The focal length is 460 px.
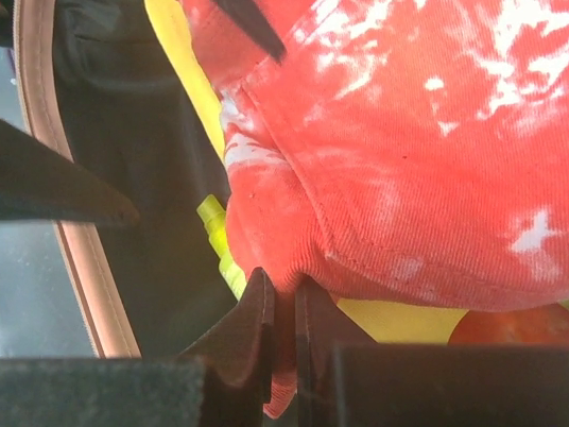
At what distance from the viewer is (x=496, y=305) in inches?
5.38

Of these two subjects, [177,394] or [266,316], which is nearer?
[177,394]

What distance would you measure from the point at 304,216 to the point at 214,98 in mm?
131

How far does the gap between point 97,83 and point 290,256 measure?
24.7 cm

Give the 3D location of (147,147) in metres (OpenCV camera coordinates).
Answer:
(-0.092, -0.044, 0.311)

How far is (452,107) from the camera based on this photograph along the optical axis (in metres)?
0.154

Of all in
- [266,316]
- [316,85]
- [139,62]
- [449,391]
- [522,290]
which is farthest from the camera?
[139,62]

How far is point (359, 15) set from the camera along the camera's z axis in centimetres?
17.5

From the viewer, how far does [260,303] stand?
10.8 centimetres

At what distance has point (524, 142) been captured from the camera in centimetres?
13.8

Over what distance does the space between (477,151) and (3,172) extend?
0.156 metres

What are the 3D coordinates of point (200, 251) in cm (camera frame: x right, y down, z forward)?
(-5.3, 2.4, 29.1)

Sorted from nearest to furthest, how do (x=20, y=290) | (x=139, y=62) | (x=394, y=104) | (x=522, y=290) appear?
(x=522, y=290)
(x=394, y=104)
(x=139, y=62)
(x=20, y=290)

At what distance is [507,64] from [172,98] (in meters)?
0.234

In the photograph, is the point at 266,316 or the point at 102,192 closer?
the point at 266,316

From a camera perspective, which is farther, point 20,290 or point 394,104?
point 20,290

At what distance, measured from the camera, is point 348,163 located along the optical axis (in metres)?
0.153

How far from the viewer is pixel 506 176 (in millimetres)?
139

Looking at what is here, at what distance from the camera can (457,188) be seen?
0.463ft

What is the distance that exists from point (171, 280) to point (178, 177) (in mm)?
70

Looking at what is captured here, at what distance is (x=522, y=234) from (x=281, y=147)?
0.086 m

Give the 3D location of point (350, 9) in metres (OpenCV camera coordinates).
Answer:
(0.026, -0.079, 0.177)

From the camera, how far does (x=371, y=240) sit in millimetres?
129
